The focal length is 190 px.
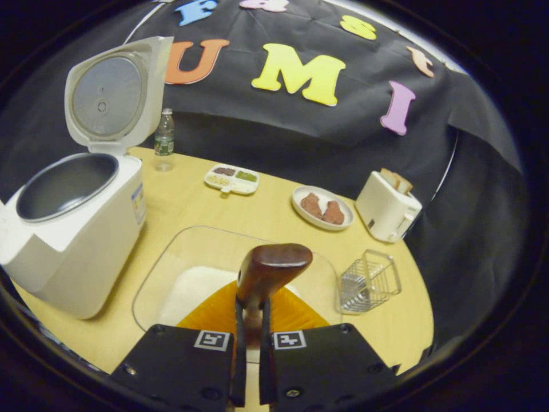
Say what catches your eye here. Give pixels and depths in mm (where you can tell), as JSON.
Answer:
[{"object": "rice cooker", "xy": [70, 240]}, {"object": "wire chopstick holder", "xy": [370, 280]}, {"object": "white rice", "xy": [193, 286], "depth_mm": 230}, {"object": "wooden spoon", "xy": [270, 269], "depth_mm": 70}, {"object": "clear glass dish", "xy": [186, 254]}]

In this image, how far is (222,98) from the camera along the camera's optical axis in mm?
599

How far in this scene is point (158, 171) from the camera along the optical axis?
0.49 meters

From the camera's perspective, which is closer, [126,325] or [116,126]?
[126,325]

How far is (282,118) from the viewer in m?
0.66

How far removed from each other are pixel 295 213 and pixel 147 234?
0.36 m

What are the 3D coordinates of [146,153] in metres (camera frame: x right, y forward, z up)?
(-0.512, 0.589, 0.251)

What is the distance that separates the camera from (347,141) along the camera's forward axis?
0.72 meters

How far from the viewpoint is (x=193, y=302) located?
20.6 cm

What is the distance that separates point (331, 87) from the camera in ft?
1.94

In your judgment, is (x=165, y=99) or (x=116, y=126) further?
(x=165, y=99)

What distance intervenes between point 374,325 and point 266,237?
32.2cm

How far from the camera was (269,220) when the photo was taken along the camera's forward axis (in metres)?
0.44

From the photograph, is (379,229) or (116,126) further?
(379,229)

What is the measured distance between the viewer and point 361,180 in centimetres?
81.7

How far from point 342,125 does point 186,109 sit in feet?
2.16

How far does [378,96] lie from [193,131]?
85.9 cm

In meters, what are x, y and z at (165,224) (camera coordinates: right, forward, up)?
(-0.220, 0.324, -0.043)
